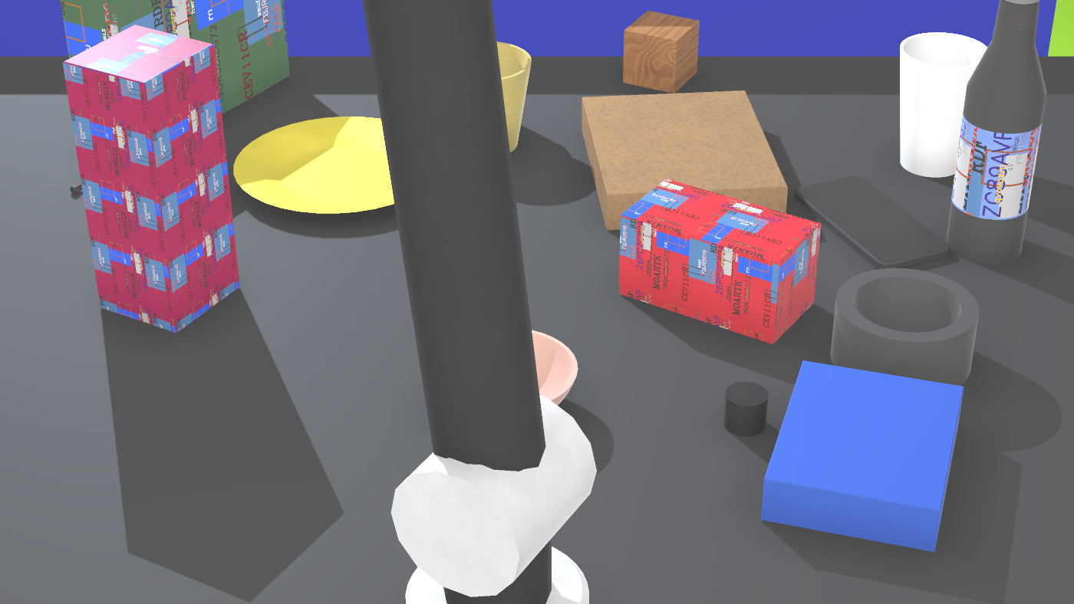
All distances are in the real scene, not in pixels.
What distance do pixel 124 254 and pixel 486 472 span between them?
48.1cm

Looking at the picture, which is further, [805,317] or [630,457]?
[805,317]

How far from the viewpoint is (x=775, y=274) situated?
4.246ft

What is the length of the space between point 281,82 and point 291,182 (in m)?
0.216

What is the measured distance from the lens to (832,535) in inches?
44.76

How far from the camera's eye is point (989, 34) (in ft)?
6.295

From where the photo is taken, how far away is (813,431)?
46.22 inches

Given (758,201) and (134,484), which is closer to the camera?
(134,484)

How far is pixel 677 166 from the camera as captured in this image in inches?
58.88

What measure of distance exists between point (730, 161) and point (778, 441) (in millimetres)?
398

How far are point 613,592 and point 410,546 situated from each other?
15.7 cm

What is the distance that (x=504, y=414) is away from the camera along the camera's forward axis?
37.29 inches

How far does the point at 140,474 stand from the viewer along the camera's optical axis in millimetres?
1193

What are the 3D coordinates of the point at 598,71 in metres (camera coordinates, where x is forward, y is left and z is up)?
(1.739, -0.060, 0.224)

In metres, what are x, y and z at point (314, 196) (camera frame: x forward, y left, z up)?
(1.515, 0.188, 0.089)

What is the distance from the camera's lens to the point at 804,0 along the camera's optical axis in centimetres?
189.9

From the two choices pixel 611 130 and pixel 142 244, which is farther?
pixel 611 130
